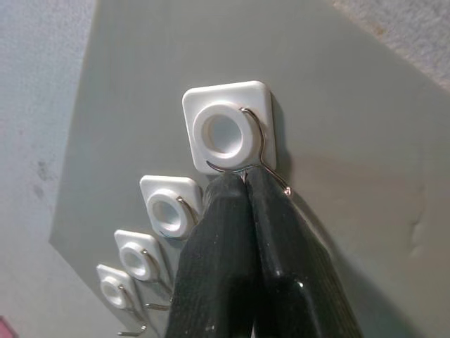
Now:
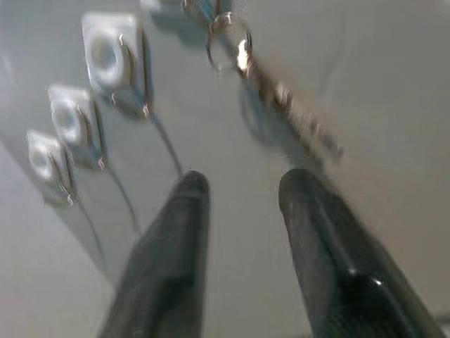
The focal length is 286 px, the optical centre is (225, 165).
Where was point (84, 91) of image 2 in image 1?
[149, 237]
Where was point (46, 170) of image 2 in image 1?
[118, 299]
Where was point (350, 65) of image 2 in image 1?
out of view
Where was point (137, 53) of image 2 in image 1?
[197, 209]
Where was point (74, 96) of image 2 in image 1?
[139, 240]
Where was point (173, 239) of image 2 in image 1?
on the gripper
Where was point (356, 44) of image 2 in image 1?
out of view
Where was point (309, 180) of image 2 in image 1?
on the gripper
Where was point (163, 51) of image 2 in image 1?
hidden
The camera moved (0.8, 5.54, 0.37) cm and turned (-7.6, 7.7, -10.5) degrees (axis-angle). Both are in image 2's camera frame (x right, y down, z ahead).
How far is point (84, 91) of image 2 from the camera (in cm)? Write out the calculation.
Same point in image 1: (149, 237)
Lens distortion: small
With the camera's turn undone = (149, 237) rotated by (7.6, -7.7, 10.5) degrees = (99, 182)
Disparity in y = 182 - 91 = 91 px
Pixels from centre = 182 - 165 = 17 px
Depth = (focal length · move down - pixels from centre · move ahead) / disparity = (286 · 5.54 - 17 · 0.37) / 91 = (1584.44 - 6.29) / 91 = 1578.15 / 91 = 17.3 cm
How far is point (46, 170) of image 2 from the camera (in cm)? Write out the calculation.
Same point in image 1: (118, 299)
Lens distortion: small
With the camera's turn undone = (118, 299) rotated by (7.6, -7.7, 10.5) degrees = (58, 237)
Disparity in y = 237 - 170 = 67 px
Pixels from centre = 237 - 165 = 72 px
Depth = (focal length · move down - pixels from centre · move ahead) / disparity = (286 · 5.54 - 72 · 0.37) / 67 = (1584.44 - 26.64) / 67 = 1557.8 / 67 = 23.3 cm
